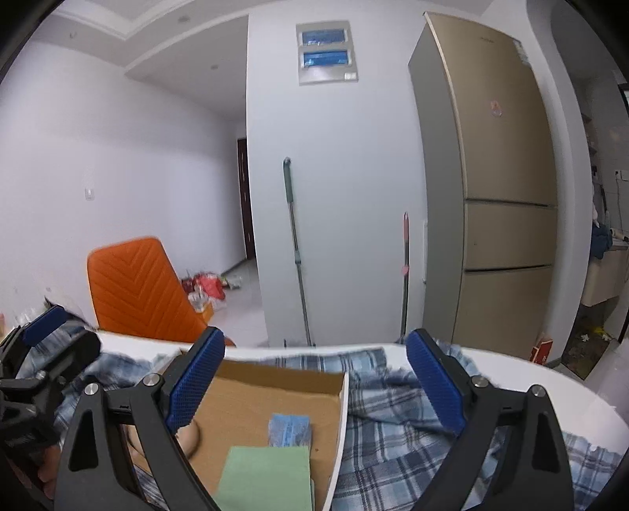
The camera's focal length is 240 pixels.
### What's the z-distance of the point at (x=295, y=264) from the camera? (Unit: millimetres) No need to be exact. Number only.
1337

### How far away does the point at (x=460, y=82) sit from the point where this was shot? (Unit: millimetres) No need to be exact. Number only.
555

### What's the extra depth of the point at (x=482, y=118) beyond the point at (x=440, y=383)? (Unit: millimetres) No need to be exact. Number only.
504

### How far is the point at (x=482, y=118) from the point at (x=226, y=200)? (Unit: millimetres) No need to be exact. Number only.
3541

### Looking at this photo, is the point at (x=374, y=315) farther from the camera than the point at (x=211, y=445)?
yes

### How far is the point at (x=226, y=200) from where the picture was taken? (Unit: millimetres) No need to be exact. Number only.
3503

